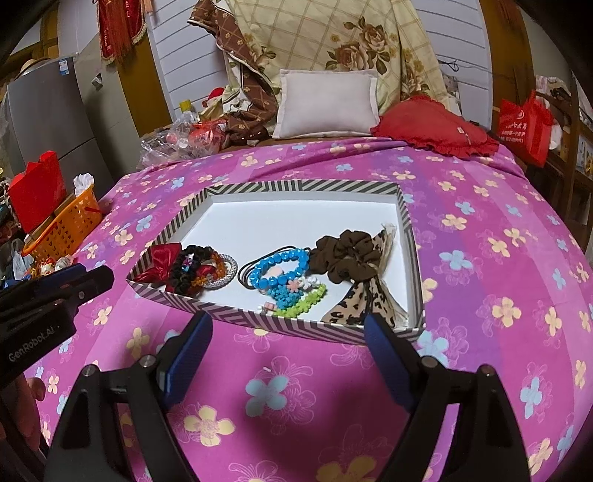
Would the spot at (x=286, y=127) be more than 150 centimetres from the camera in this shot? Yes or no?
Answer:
No
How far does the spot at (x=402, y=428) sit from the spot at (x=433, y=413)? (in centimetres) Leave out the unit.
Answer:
11.4
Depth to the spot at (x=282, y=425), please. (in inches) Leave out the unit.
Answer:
5.4
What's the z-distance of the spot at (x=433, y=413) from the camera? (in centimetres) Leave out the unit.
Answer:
4.4
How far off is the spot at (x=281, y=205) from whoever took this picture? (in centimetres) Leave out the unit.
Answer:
34.9
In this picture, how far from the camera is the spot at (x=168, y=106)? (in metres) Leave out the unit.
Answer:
0.988
